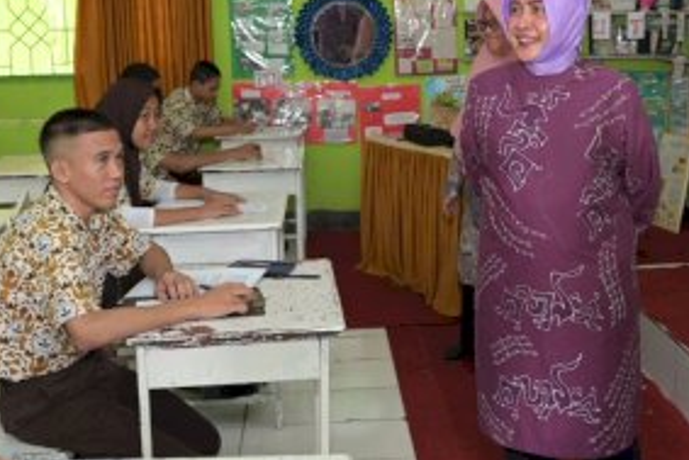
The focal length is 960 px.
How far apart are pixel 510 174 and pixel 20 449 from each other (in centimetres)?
124

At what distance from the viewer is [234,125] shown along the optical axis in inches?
228

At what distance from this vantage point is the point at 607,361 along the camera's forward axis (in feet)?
6.74

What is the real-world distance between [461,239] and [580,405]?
175cm

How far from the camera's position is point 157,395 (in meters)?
2.47

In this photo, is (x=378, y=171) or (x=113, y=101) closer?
(x=113, y=101)

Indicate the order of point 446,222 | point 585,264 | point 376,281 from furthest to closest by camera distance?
point 376,281 > point 446,222 > point 585,264

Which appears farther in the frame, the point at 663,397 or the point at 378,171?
the point at 378,171

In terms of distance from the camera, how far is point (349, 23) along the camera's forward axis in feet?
19.8

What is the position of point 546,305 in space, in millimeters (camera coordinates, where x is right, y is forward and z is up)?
(427, 2030, -158)

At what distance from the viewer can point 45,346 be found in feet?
7.46

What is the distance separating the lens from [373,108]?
20.3 feet

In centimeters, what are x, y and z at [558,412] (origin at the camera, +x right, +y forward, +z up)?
(46, 207, -39)

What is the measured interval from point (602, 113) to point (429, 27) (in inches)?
168

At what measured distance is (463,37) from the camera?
6065 mm

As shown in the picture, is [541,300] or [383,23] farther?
[383,23]

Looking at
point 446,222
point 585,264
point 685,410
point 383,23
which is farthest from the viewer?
point 383,23

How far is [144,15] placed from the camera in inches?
232

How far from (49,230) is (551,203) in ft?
3.69

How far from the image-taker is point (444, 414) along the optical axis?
3.43m

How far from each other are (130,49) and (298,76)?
1051 mm

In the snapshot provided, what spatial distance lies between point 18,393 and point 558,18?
1.47 m

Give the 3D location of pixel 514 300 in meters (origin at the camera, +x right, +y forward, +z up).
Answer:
(0.37, 2.08, -0.15)
